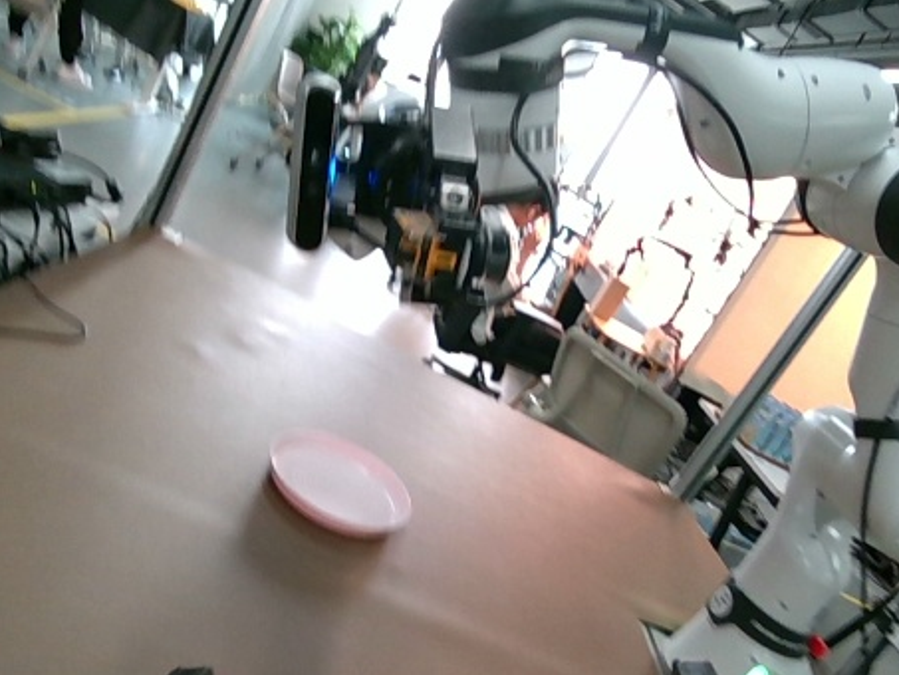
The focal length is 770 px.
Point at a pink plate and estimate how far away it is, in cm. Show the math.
Location: (340, 485)
Edges: (269, 451), (410, 521)
Apparent span = √((410 - 269)² + (521 - 451)²) = 157 px
Physical span ≈ 18.8 cm
Distance from the camera = focal length · physical span / apparent span = 770 · 18.8 / 157 = 92.2 cm
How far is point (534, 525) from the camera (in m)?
1.17
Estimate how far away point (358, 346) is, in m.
1.47
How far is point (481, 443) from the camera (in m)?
1.35
